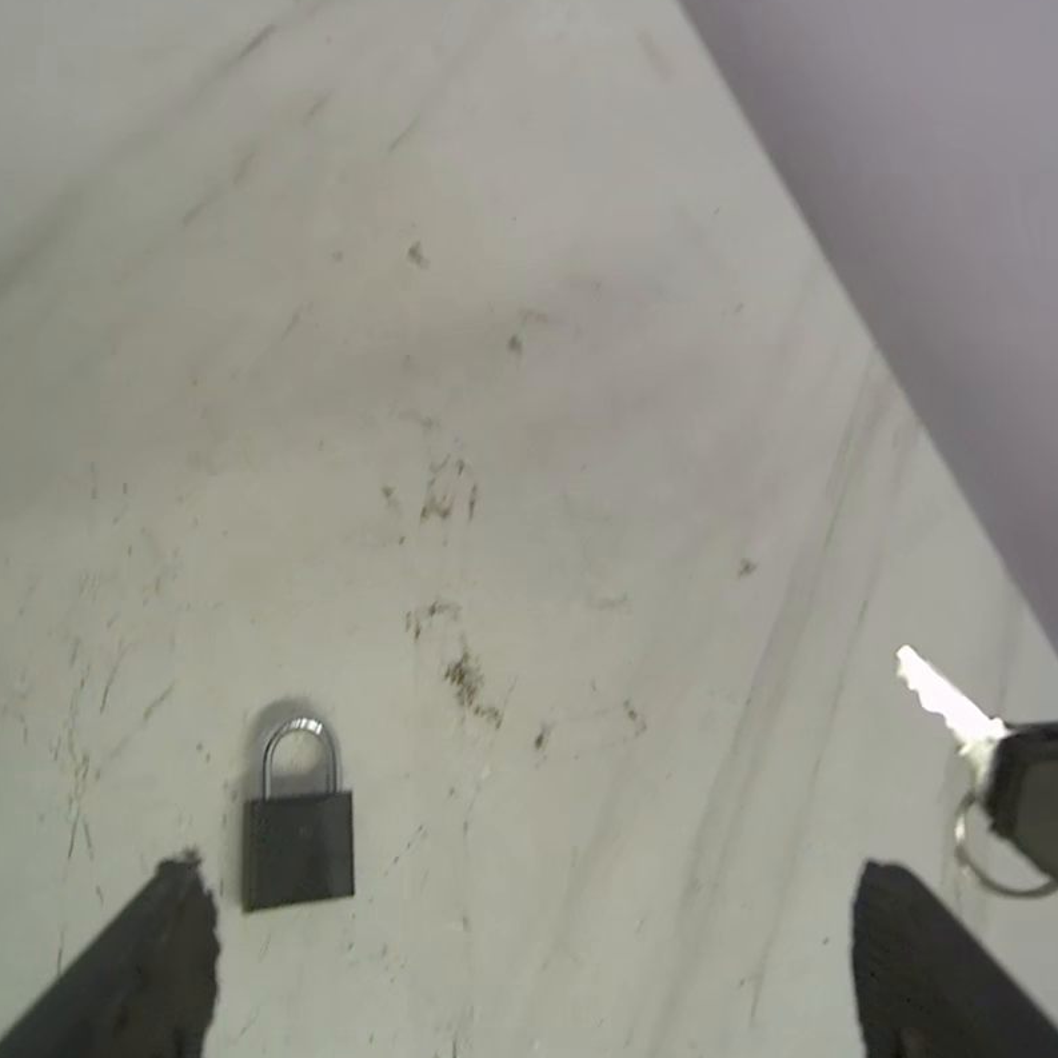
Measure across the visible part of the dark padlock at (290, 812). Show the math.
Real span ~ 3.1 cm
Edge pixels: (245, 814), (351, 811)
Span in pixels = sqrt((351 - 245)**2 + (814 - 811)**2) = 106 px
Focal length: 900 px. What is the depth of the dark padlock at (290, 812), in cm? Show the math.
Distance = focal length * real span / span in pixels = 900 * 3.1 / 106 = 26.3 cm
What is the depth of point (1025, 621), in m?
0.527
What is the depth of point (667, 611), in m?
0.388
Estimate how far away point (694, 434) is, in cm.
44.0
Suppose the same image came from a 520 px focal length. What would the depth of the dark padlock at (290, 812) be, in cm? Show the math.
Distance = focal length * real span / span in pixels = 520 * 3.1 / 106 = 15.2 cm
